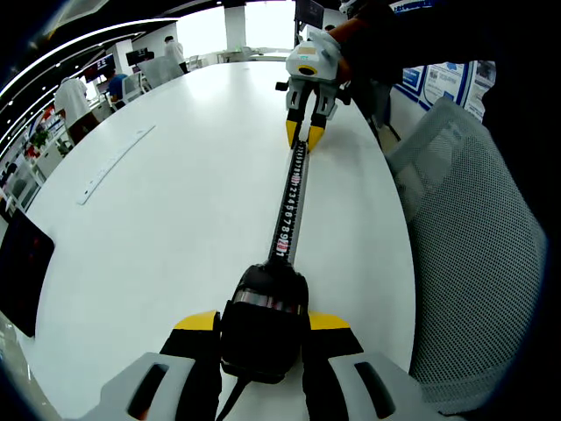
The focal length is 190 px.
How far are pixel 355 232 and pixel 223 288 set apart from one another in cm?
16.5

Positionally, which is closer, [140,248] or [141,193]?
[140,248]

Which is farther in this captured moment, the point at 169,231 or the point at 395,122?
the point at 395,122

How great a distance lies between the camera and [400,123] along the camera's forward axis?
1626mm

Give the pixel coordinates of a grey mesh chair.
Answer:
(473, 264)

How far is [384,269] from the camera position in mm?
183

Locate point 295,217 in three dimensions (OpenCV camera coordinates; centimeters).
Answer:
(2.9, -0.7, 21.5)

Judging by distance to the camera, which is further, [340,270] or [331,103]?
[331,103]

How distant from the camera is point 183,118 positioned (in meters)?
0.406

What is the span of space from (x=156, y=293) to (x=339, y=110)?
59.0 centimetres

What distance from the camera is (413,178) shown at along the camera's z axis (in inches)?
10.27

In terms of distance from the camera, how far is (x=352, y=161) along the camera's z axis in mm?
293

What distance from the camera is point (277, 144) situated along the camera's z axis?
315 millimetres

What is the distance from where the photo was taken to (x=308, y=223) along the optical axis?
0.718 ft

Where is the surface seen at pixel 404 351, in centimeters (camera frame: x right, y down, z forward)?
(14.6, 14.1, 12.6)

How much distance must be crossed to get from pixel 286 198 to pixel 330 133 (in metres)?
0.223

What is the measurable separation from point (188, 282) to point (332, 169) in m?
0.258

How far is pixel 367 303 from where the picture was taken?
0.534 ft

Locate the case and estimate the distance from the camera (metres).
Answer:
(264, 320), 0.084 metres
